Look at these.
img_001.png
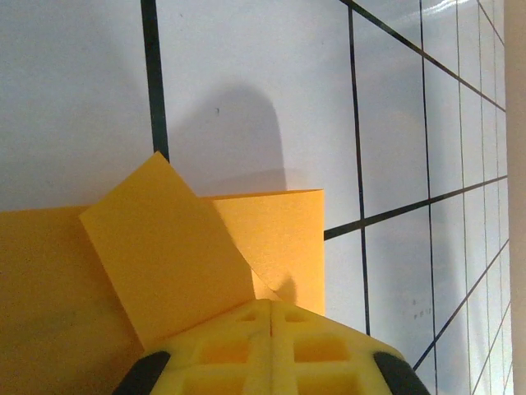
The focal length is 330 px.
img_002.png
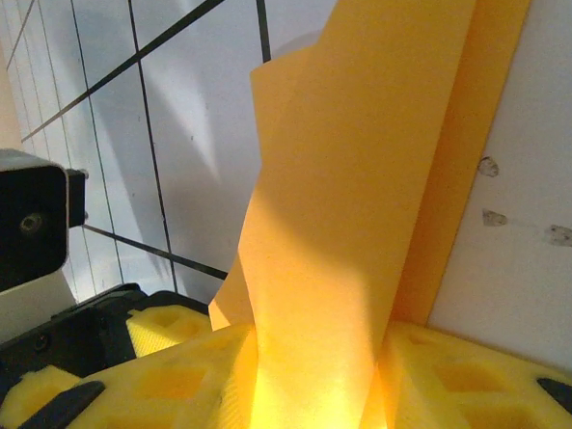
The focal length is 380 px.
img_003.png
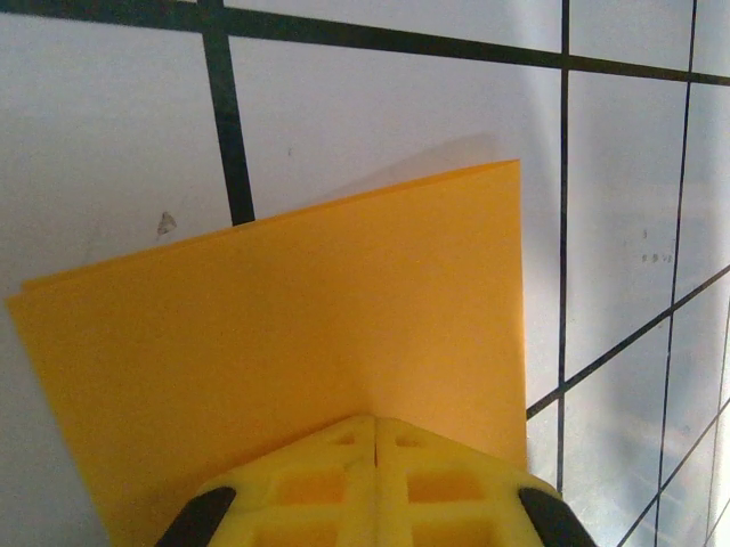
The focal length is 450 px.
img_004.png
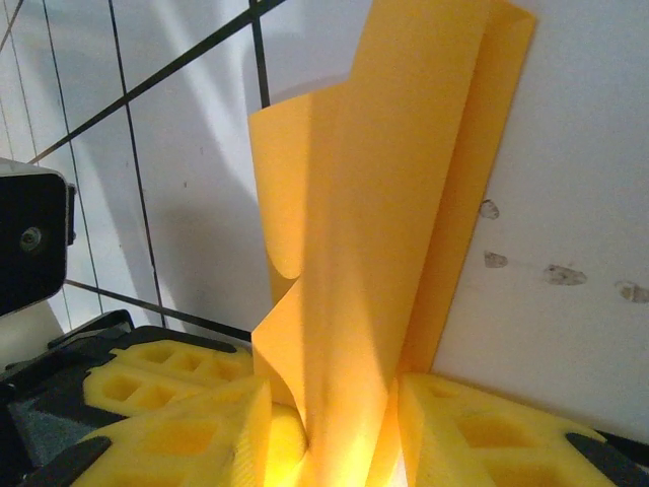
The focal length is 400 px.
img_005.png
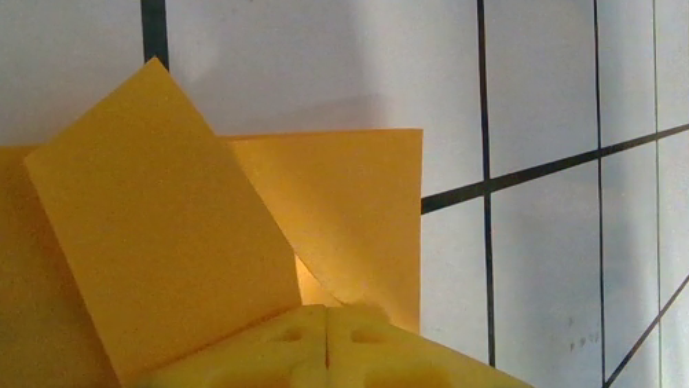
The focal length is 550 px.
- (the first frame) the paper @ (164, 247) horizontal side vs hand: left
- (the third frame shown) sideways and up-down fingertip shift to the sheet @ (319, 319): left: 1 centimetre, up: 3 centimetres
